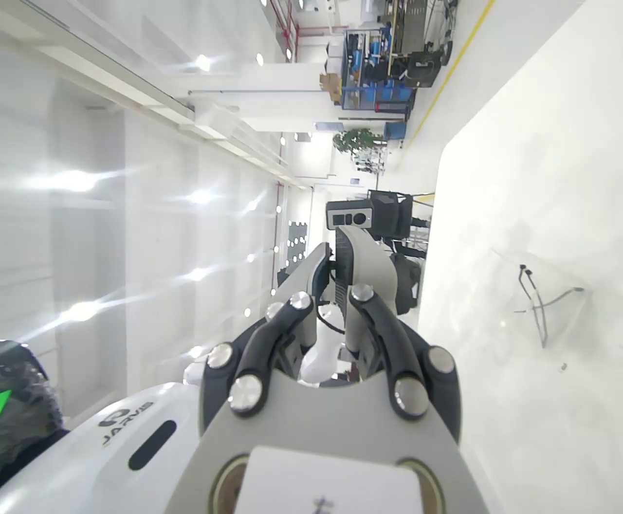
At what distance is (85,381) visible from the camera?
3.719 metres

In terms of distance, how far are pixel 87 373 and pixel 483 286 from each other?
6.019 m

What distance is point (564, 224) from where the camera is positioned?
22.7cm

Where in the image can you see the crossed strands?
(535,303)

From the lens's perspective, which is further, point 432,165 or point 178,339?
point 178,339

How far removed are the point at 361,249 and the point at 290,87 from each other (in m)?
5.673

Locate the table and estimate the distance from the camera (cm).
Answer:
(535,146), 28.5 cm

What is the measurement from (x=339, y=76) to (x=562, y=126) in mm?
5188

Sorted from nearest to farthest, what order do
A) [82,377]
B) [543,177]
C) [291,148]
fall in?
[543,177]
[82,377]
[291,148]

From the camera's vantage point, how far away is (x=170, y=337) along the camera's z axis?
4.757 metres

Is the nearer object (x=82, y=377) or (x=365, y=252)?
(x=365, y=252)

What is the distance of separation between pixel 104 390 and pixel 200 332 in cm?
172.5

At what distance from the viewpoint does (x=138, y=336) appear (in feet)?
13.748

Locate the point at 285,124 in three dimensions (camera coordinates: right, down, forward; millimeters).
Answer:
(-1056, -2769, 5150)

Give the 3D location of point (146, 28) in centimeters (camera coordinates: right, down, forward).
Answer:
(-315.0, -362.2, 369.6)

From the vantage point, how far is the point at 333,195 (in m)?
7.048

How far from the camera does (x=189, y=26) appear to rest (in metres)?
4.180

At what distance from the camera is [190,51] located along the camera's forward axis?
4.256m

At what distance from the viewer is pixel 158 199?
14.469ft
